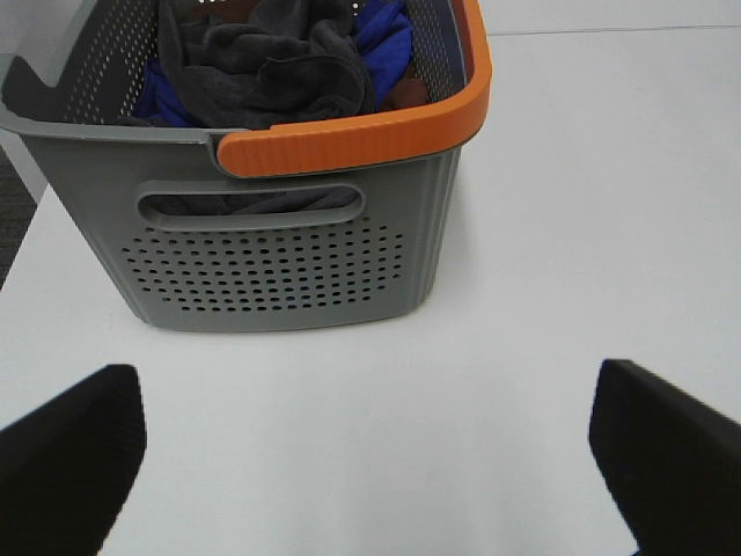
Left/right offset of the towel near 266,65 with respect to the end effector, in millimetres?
left 78
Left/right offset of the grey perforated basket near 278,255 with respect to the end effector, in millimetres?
left 51
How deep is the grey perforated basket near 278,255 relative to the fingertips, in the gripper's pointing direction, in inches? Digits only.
8.7
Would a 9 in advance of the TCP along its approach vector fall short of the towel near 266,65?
yes
